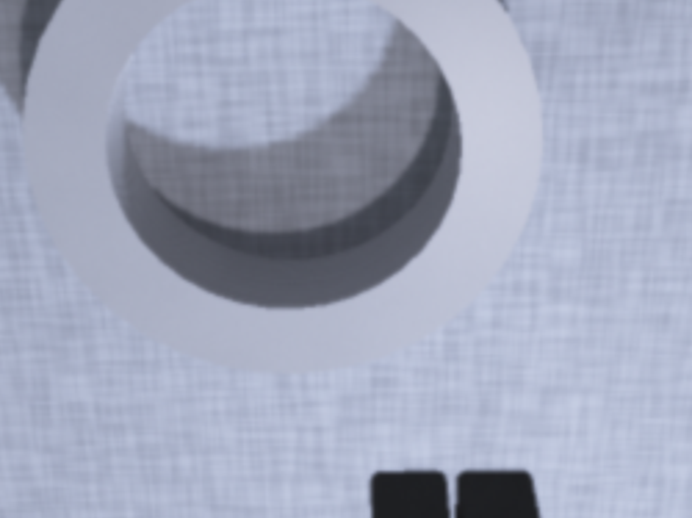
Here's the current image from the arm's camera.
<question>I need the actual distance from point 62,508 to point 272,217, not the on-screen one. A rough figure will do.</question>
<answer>I'd say 11 cm.</answer>
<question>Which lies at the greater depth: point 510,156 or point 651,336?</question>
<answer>point 651,336</answer>
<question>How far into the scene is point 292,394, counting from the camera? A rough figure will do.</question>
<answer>Somewhere near 30 cm.</answer>
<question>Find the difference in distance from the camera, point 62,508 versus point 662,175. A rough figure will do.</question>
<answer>It's 4 cm farther away.</answer>
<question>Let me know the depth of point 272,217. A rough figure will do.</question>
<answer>I'd estimate 27 cm.</answer>
